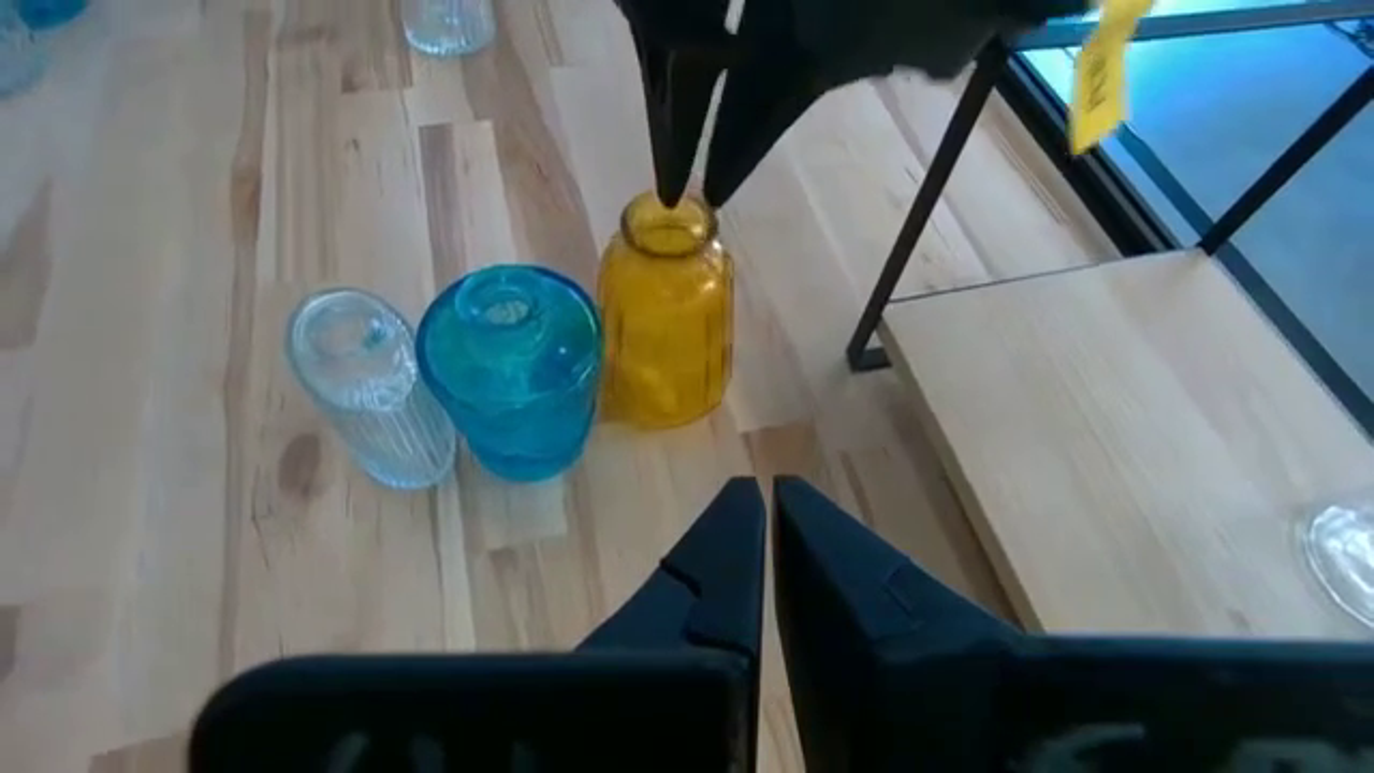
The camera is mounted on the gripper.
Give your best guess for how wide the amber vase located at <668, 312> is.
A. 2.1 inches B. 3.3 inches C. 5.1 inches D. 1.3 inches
A
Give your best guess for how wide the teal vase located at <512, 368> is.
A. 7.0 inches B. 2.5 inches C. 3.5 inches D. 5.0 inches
B
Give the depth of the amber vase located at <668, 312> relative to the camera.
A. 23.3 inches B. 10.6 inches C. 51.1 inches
B
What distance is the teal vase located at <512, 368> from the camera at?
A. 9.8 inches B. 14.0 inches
A
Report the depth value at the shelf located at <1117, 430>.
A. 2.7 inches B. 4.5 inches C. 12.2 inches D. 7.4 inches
C
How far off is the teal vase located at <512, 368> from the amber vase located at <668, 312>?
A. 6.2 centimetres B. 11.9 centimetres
A
